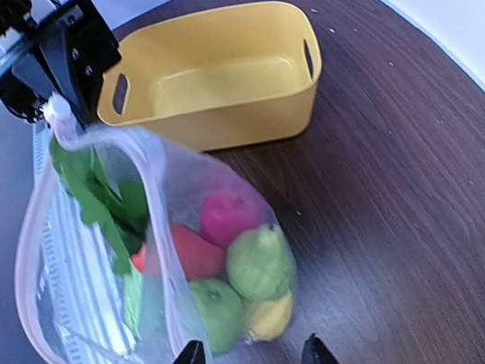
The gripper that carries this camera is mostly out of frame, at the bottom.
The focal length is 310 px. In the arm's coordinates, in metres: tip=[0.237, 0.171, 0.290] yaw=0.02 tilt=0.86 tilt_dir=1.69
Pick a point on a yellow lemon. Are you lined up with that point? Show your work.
Yellow lemon: at (267, 317)
Where the gripper would land if lowered vertically: (280, 333)
Error right in the picture ≈ -0.011 m
Error up in the picture ≈ 0.017 m
Picture right, in the arm's axes = (cos(yaw), sin(yaw)) = (cos(0.02), sin(0.02)) = (1.000, 0.020)
Picture up, in the arm's axes = (-sin(yaw), cos(yaw)) = (-0.020, 1.000)
Move = error right × picture right + error up × picture up = -0.011 × (1.000, 0.020) + 0.017 × (-0.020, 1.000) = (-0.011, 0.017) m
Goal = tip + move = (0.237, 0.171) + (-0.011, 0.017) = (0.226, 0.188) m
Distance to move = √((-0.011)² + 0.017²) = 0.02025 m
Lined up (within 0.02 m)? 0.02025 ≥ 0.02, so no
